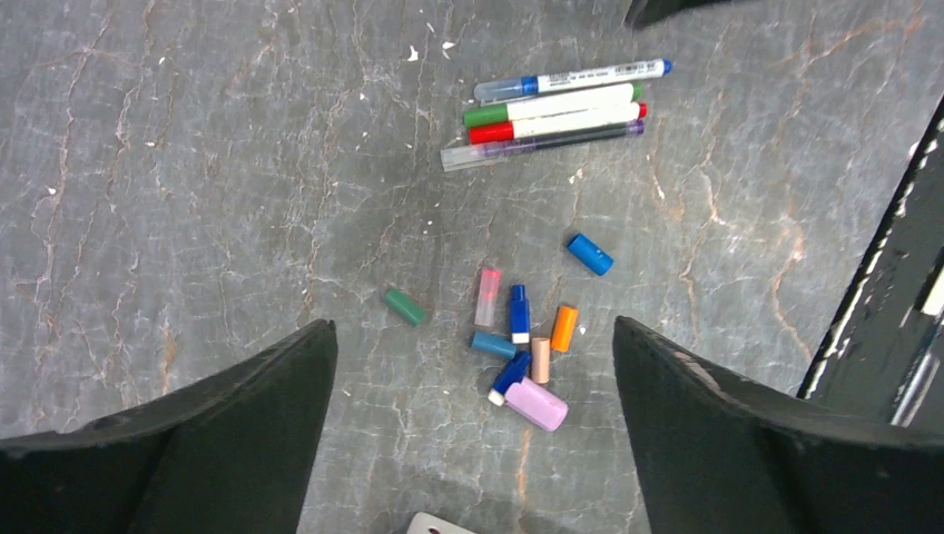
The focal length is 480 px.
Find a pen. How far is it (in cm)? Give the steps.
Position in the image: (470, 156)
Edge pixels: (442, 160), (643, 130)
Apparent span = √((643 − 442)² + (160 − 130)²) = 203 px
Real span ≈ 13.9 cm
Depth = focal length × real span / apparent span = 480 × 13.9 / 203 = 32.9 cm
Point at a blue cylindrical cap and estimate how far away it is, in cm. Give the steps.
Position in the image: (581, 247)
Edge pixels: (572, 239), (608, 269)
Apparent span = √((608 − 572)² + (269 − 239)²) = 47 px
Real span ≈ 3.2 cm
Depth = focal length × real span / apparent span = 480 × 3.2 / 47 = 32.7 cm
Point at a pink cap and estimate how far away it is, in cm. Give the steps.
Position in the image: (532, 401)
Edge pixels: (509, 386), (561, 421)
Apparent span = √((561 − 509)² + (421 − 386)²) = 63 px
Real span ≈ 4.3 cm
Depth = focal length × real span / apparent span = 480 × 4.3 / 63 = 32.8 cm
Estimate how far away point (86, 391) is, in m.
0.347
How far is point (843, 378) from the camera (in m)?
0.341
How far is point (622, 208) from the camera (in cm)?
33.8
